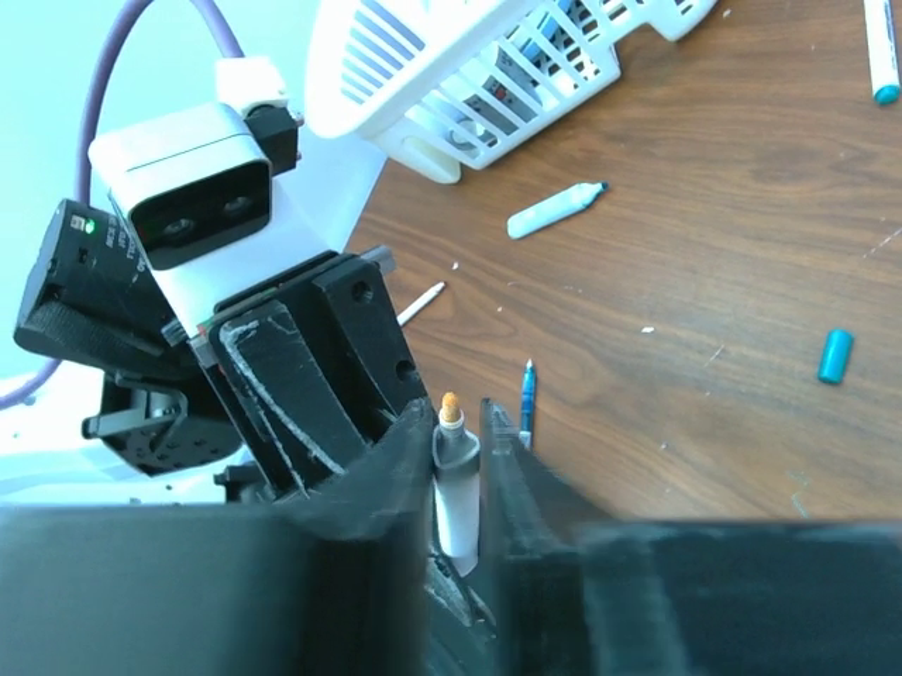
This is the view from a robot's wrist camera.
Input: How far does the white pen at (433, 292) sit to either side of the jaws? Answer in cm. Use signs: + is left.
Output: 3.0
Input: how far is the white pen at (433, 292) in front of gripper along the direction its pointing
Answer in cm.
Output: 33.8
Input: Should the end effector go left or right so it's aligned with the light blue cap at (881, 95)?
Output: right
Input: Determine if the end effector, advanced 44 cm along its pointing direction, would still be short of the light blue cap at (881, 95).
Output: No
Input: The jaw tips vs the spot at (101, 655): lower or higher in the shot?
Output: Higher
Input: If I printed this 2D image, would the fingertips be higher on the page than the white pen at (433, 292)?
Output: No
